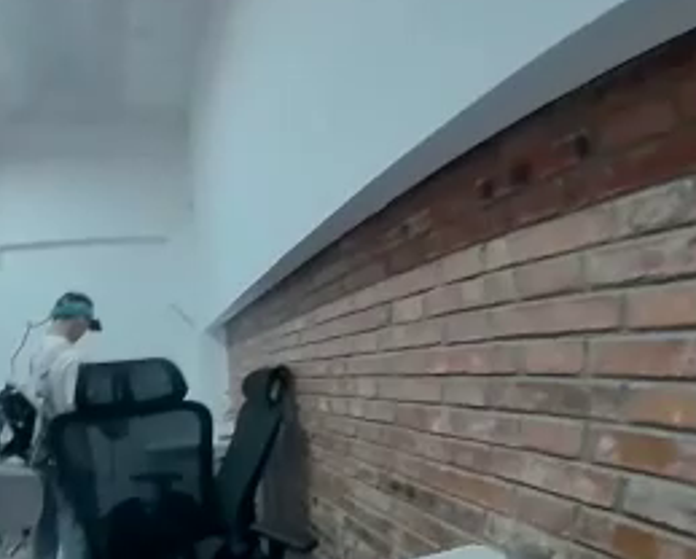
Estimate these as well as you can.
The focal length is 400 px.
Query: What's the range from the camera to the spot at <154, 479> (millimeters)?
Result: around 1015 mm
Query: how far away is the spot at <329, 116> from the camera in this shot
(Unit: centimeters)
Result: around 103.4 cm
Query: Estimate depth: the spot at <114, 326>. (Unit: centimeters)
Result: around 270.4 cm
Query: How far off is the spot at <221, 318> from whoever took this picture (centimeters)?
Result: around 239.7 cm
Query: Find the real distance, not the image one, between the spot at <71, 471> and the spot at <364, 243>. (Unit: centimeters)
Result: around 105.1 cm
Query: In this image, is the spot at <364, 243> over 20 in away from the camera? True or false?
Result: true
